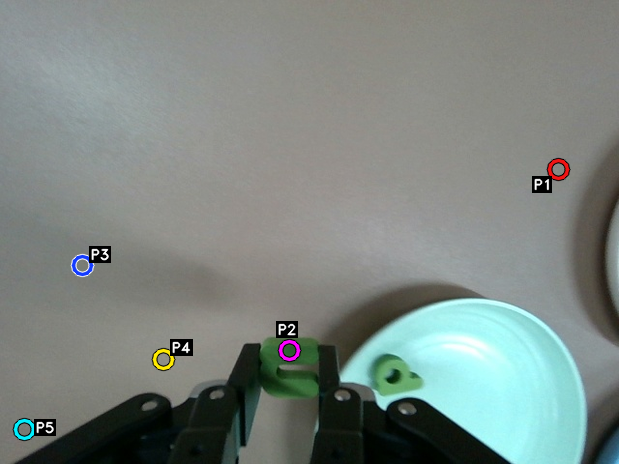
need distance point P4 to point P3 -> Around 73 millimetres.
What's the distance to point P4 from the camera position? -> I'd estimate 230 millimetres.
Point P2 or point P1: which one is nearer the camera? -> The closer one is point P2.
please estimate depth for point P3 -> Somewhere near 216 millimetres.
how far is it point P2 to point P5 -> I get 186 millimetres.
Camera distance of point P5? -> It's about 217 millimetres away.
